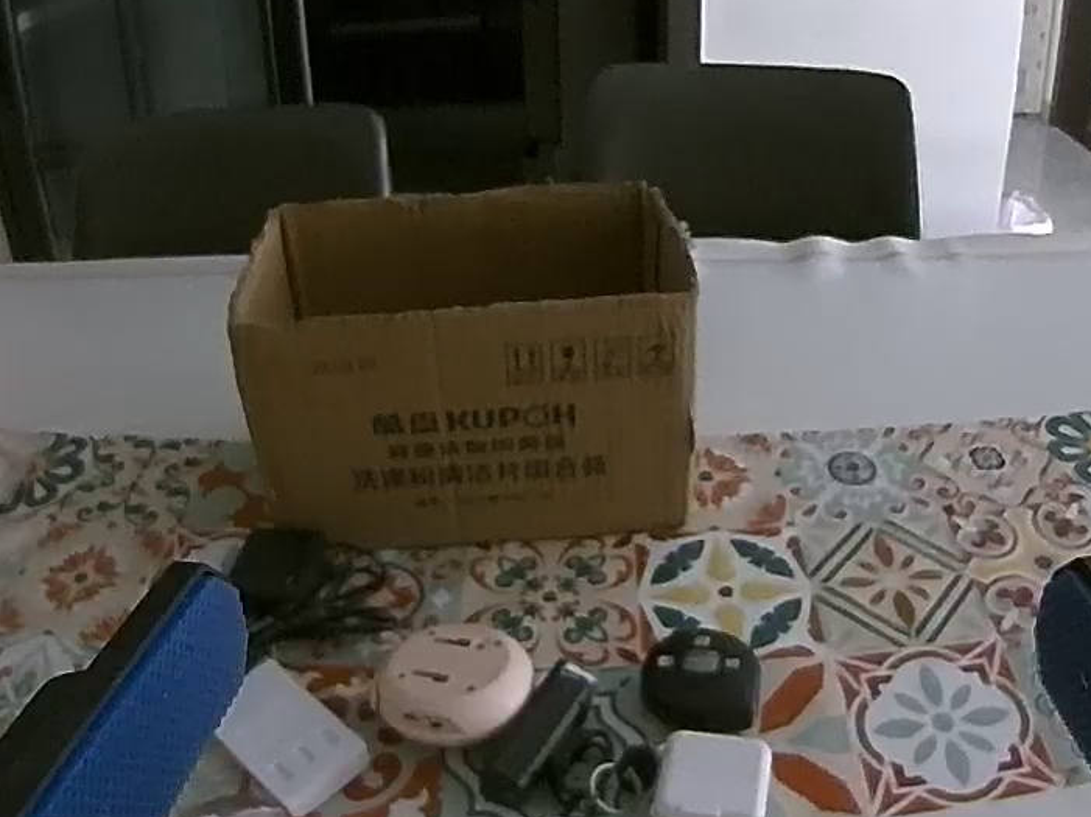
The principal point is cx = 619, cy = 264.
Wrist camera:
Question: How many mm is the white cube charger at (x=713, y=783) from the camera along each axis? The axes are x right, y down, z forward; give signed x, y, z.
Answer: [31, 196, 347]

